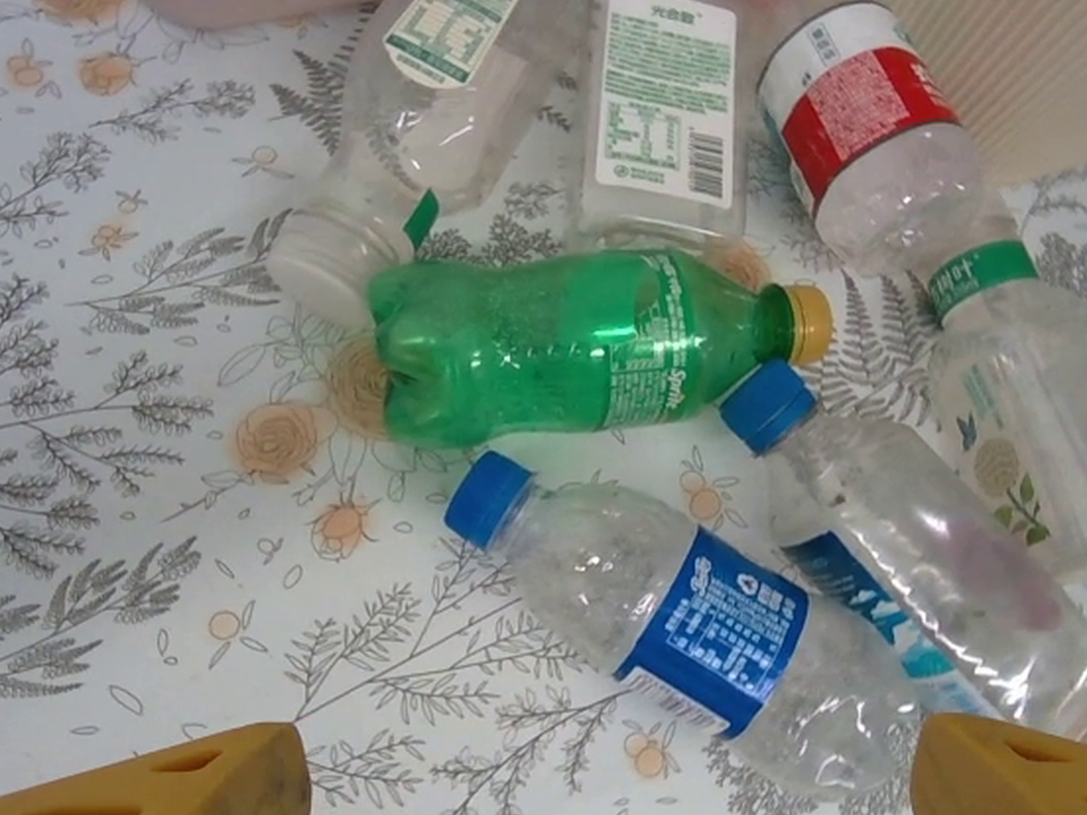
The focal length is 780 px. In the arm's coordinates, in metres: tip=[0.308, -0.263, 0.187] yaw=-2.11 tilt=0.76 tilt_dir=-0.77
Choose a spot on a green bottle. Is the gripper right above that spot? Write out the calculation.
Green bottle: pixel (566, 349)
Where the gripper would land: (499, 724)
Error right in the picture ≈ 0.014 m
Error up in the picture ≈ 0.112 m
Picture right, in the arm's axes = (cos(yaw), sin(yaw)) = (cos(-2.11), sin(-2.11)) = (-0.513, -0.858)
Picture up, in the arm's axes = (-sin(yaw), cos(yaw)) = (0.858, -0.513)
Move = error right · picture right + error up · picture up = 0.014 · (-0.513, -0.858) + 0.112 · (0.858, -0.513) = (0.089, -0.069) m
Goal = tip + move = (0.308, -0.263) + (0.089, -0.069) = (0.397, -0.332) m
Distance to move = √(0.089² + (-0.069)²) = 0.113 m
Lined up (within 0.02 m)? 0.113 ≥ 0.02, so no
